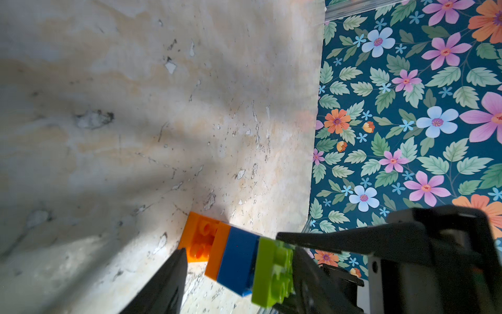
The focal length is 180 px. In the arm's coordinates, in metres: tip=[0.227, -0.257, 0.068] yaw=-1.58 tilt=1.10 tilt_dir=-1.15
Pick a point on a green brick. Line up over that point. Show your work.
Green brick: pixel (271, 274)
Spot straight below the gripper: (172, 231)
Error right in the image ≈ 0.006 m
Error up in the image ≈ -0.008 m
Image right, in the arm's axes = (cos(yaw), sin(yaw)) = (cos(-1.58), sin(-1.58)) = (-0.009, -1.000)
Image up, in the arm's axes = (-sin(yaw), cos(yaw)) = (1.000, -0.009)
Move = error right * image right + error up * image up = 0.006 * (-0.009, -1.000) + (-0.008) * (1.000, -0.009) = (-0.008, -0.006) m
Target = tip + move = (0.227, -0.257) + (-0.008, -0.006) = (0.219, -0.263) m
Length of the move = sqrt((-0.008)^2 + (-0.006)^2) = 0.010 m
Lined up to begin with (within 0.02 m)? 0.010 < 0.02, so yes
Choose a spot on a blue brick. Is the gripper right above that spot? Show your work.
Blue brick: pixel (236, 261)
Spot straight below the gripper: (172, 231)
Error right in the image ≈ 0.005 m
Error up in the image ≈ -0.007 m
Image right, in the arm's axes = (cos(yaw), sin(yaw)) = (cos(-1.58), sin(-1.58)) = (-0.009, -1.000)
Image up, in the arm's axes = (-sin(yaw), cos(yaw)) = (1.000, -0.009)
Move = error right * image right + error up * image up = 0.005 * (-0.009, -1.000) + (-0.007) * (1.000, -0.009) = (-0.007, -0.005) m
Target = tip + move = (0.227, -0.257) + (-0.007, -0.005) = (0.220, -0.262) m
Length of the move = sqrt((-0.007)^2 + (-0.005)^2) = 0.009 m
Lined up (within 0.02 m)? 0.009 < 0.02, so yes
